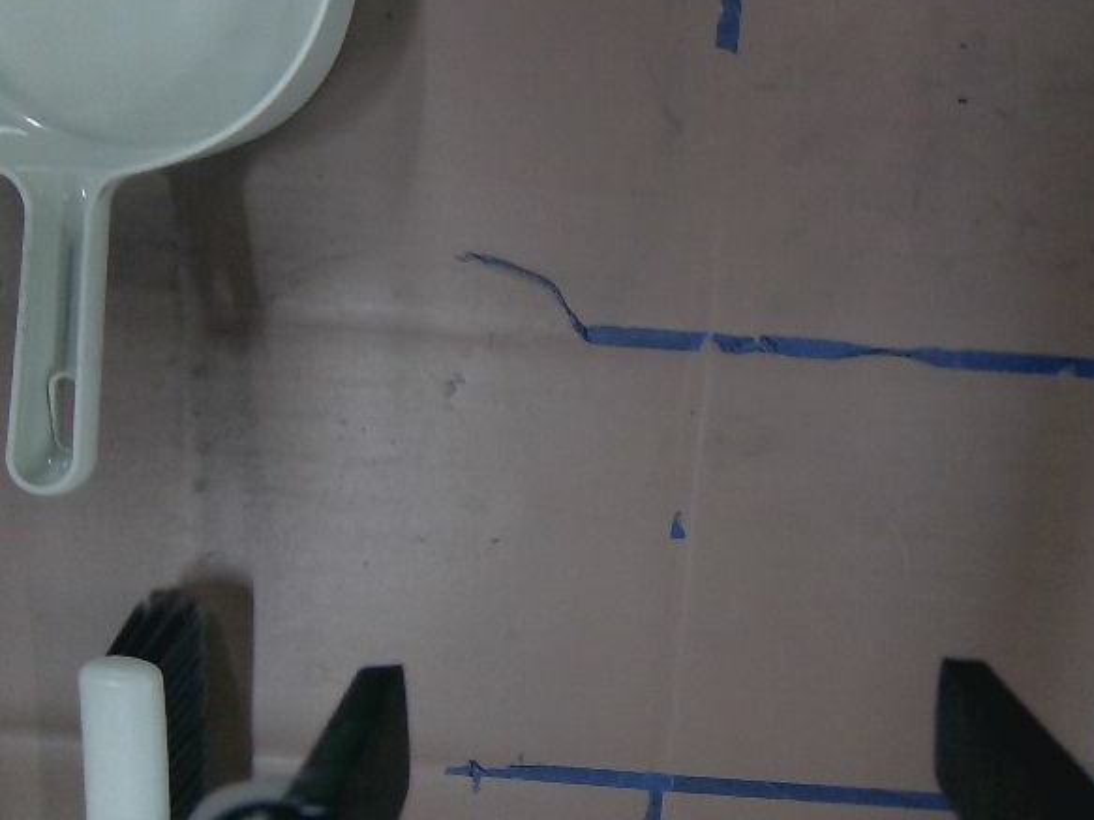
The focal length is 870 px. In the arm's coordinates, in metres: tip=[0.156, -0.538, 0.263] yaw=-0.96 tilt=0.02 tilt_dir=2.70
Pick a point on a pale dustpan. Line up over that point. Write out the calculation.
Pale dustpan: pixel (160, 40)
Going straight down, the gripper lands at: (640, 420)
Error right in the image ≈ -0.217 m
Error up in the image ≈ 0.182 m
Image right, in the arm's axes = (cos(yaw), sin(yaw)) = (cos(-0.96), sin(-0.96)) = (0.574, -0.819)
Image up, in the arm's axes = (-sin(yaw), cos(yaw)) = (0.819, 0.574)
Move = error right × image right + error up × image up = -0.217 × (0.574, -0.819) + 0.182 × (0.819, 0.574) = (0.025, 0.282) m
Goal = tip + move = (0.156, -0.538) + (0.025, 0.282) = (0.181, -0.256) m
Length of the move = √(0.025² + 0.282²) = 0.283 m
Already lined up (within 0.02 m)? 0.283 ≥ 0.02, so no
